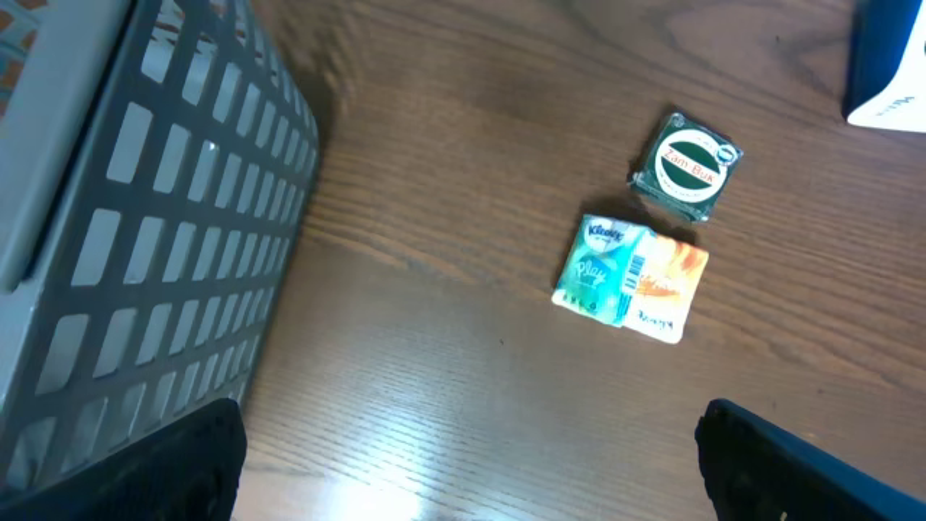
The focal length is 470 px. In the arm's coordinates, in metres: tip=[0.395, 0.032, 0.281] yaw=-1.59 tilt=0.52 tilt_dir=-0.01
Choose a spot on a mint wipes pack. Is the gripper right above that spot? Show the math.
Mint wipes pack: at (599, 280)
Going straight down, the gripper lands at: (465, 326)
Error right in the picture ≈ 0.097 m
Error up in the picture ≈ 0.038 m
Picture right, in the arm's axes = (cos(yaw), sin(yaw)) = (cos(-1.59), sin(-1.59)) = (-0.019, -1.000)
Picture up, in the arm's axes = (-sin(yaw), cos(yaw)) = (1.000, -0.019)
Move = error right × picture right + error up × picture up = 0.097 × (-0.019, -1.000) + 0.038 × (1.000, -0.019) = (0.036, -0.098) m
New position = tip + move = (0.395, 0.032) + (0.036, -0.098) = (0.431, -0.066) m
Length of the move = √(0.036² + (-0.098)²) = 0.104 m
Lined up (within 0.02 m)? 0.104 ≥ 0.02, so no
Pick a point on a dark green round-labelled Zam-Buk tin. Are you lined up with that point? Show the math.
Dark green round-labelled Zam-Buk tin: at (692, 157)
Going straight down, the gripper lands at: (465, 326)
Error right in the picture ≈ 0.172 m
Error up in the picture ≈ 0.133 m
Picture right, in the arm's axes = (cos(yaw), sin(yaw)) = (cos(-1.59), sin(-1.59)) = (-0.019, -1.000)
Picture up, in the arm's axes = (-sin(yaw), cos(yaw)) = (1.000, -0.019)
Move = error right × picture right + error up × picture up = 0.172 × (-0.019, -1.000) + 0.133 × (1.000, -0.019) = (0.130, -0.175) m
New position = tip + move = (0.395, 0.032) + (0.130, -0.175) = (0.525, -0.143) m
Length of the move = √(0.130² + (-0.175)²) = 0.218 m
Lined up (within 0.02 m)? 0.218 ≥ 0.02, so no
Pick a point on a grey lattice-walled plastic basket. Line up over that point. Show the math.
Grey lattice-walled plastic basket: at (159, 135)
Going straight down, the gripper lands at: (465, 326)
Error right in the picture ≈ -0.112 m
Error up in the picture ≈ 0.083 m
Picture right, in the arm's axes = (cos(yaw), sin(yaw)) = (cos(-1.59), sin(-1.59)) = (-0.019, -1.000)
Picture up, in the arm's axes = (-sin(yaw), cos(yaw)) = (1.000, -0.019)
Move = error right × picture right + error up × picture up = -0.112 × (-0.019, -1.000) + 0.083 × (1.000, -0.019) = (0.085, 0.110) m
New position = tip + move = (0.395, 0.032) + (0.085, 0.110) = (0.480, 0.142) m
Length of the move = √(0.085² + 0.110²) = 0.139 m
Already lined up (within 0.02 m)? 0.139 ≥ 0.02, so no
